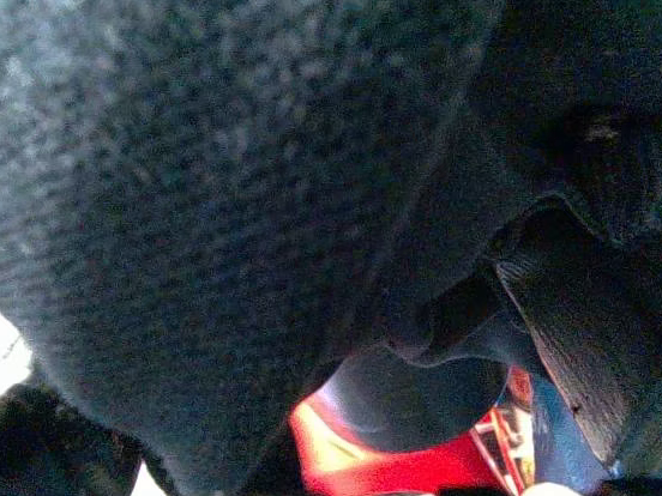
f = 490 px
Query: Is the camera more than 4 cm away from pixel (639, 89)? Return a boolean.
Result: True
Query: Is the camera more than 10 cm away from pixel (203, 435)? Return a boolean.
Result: False
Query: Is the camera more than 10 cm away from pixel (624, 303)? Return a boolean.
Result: False
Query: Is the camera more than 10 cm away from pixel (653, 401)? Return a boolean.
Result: False
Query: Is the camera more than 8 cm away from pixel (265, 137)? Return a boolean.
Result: False
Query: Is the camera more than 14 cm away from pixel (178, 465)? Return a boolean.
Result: False
